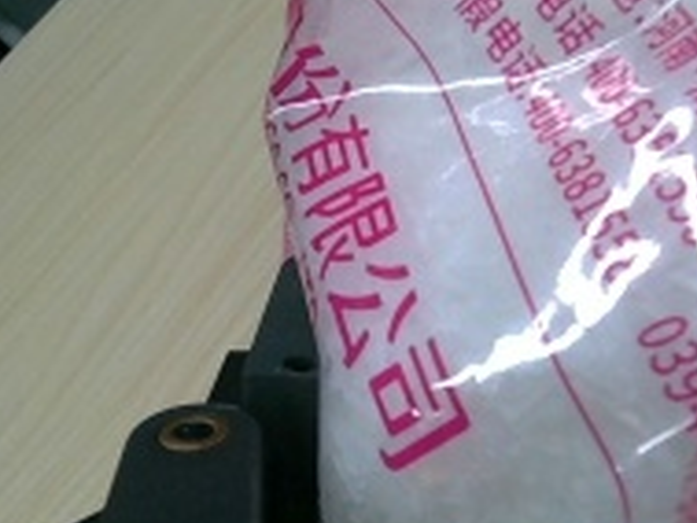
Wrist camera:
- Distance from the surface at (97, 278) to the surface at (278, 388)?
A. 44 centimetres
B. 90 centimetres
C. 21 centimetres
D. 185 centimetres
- C.
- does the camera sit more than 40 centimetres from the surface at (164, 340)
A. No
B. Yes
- A.
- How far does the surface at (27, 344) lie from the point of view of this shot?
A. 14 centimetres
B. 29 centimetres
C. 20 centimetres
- B.
